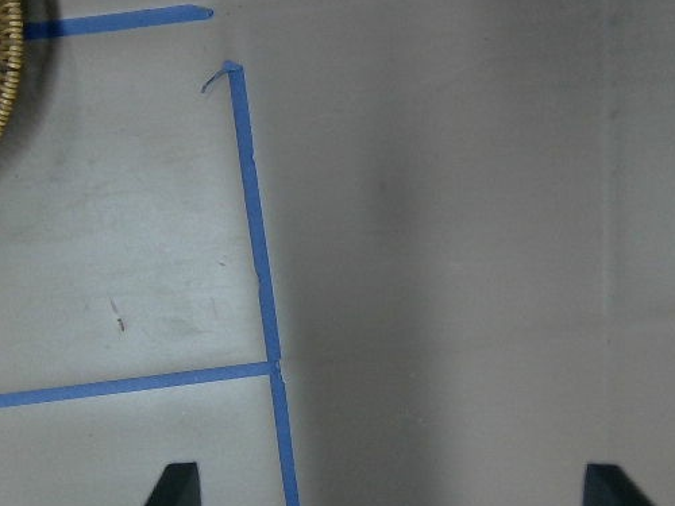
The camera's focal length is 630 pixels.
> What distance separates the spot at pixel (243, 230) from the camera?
Approximately 0.418 metres.
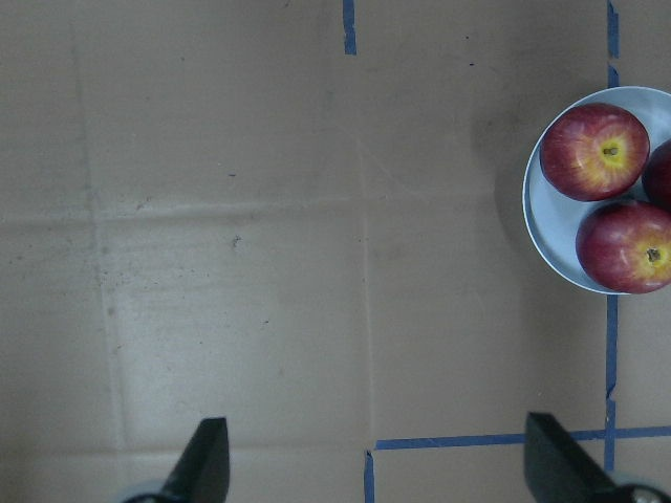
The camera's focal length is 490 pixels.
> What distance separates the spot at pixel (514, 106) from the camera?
Approximately 0.438 metres.
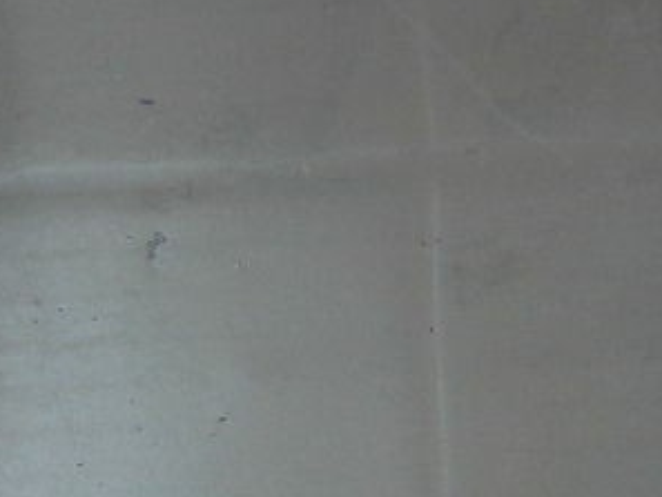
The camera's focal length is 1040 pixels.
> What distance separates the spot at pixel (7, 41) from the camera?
Approximately 0.445 metres.
